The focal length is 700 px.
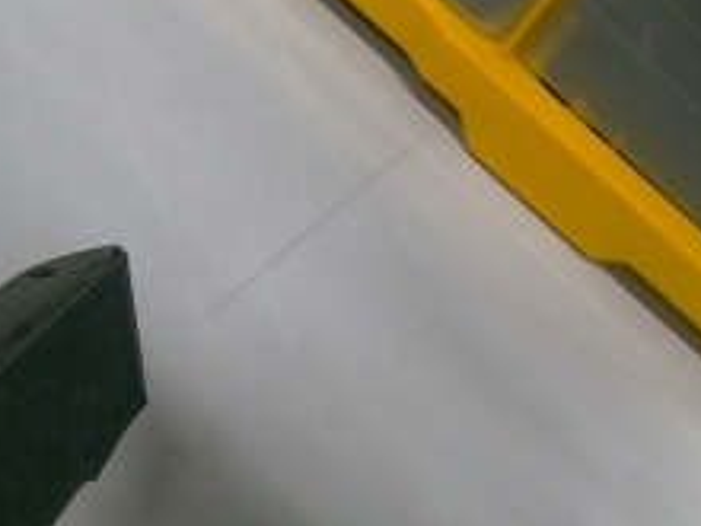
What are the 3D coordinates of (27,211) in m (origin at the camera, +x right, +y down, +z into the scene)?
(-0.059, -0.009, 0.133)

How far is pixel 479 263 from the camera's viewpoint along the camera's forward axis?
0.18 m

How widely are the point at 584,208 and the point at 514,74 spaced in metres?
0.04

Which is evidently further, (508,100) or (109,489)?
(508,100)

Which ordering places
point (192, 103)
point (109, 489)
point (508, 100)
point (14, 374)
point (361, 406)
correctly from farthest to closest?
1. point (508, 100)
2. point (192, 103)
3. point (361, 406)
4. point (109, 489)
5. point (14, 374)

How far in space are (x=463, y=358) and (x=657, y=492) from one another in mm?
59

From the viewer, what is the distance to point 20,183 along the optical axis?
13.5cm

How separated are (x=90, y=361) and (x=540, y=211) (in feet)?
0.48

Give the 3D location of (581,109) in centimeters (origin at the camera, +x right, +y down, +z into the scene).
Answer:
(6.5, -4.3, 18.9)

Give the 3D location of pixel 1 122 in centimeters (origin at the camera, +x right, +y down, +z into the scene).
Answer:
(-6.7, -2.7, 14.1)

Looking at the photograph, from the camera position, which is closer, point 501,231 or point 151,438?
point 151,438

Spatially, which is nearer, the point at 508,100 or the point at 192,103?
the point at 192,103

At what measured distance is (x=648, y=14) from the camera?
0.547 ft

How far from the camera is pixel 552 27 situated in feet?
0.59

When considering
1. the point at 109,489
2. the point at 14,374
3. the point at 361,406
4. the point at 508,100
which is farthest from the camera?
the point at 508,100

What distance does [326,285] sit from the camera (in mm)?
153

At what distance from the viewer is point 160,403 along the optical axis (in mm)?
123

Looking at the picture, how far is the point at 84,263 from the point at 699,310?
16.5cm

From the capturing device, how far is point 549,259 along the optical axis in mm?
192

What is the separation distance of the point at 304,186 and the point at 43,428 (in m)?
0.10

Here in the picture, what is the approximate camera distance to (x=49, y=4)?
16.3 cm

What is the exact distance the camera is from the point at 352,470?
131 millimetres

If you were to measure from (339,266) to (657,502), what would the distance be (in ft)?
0.31
